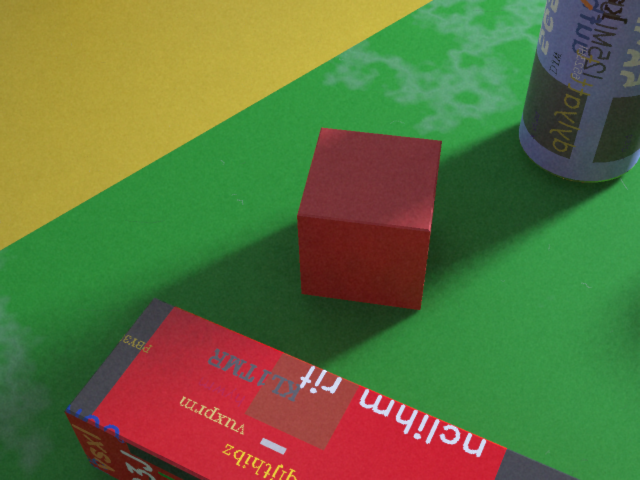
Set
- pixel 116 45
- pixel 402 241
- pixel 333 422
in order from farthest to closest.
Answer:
pixel 116 45, pixel 402 241, pixel 333 422

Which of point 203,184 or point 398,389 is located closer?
point 398,389

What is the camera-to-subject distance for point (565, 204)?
0.354 m

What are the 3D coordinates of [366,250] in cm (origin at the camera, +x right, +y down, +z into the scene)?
(1.7, 0.4, 29.8)

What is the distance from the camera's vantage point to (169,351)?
0.867 ft

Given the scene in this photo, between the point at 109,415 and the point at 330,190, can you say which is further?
the point at 330,190

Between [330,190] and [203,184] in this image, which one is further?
[203,184]

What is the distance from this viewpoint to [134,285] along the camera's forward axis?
33.0 cm

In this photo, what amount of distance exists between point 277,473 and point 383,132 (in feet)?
0.632

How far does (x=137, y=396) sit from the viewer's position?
0.254 m

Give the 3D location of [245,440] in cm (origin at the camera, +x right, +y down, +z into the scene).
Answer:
(-2.2, 5.8, 24.4)

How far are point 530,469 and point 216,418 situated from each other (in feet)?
0.300

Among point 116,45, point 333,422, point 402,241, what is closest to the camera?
point 333,422

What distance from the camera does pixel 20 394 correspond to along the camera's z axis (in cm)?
29.8

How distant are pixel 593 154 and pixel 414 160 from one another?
0.284 feet

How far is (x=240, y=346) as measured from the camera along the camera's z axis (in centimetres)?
26.5

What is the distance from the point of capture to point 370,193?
0.296 m

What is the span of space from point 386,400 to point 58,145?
4.418 ft

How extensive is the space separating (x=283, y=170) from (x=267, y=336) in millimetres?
88

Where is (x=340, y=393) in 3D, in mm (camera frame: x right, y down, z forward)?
(6, 46, 253)

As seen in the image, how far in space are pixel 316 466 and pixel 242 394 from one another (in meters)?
0.033

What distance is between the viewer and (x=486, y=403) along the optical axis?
0.960 feet

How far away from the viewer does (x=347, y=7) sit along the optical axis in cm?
175.1
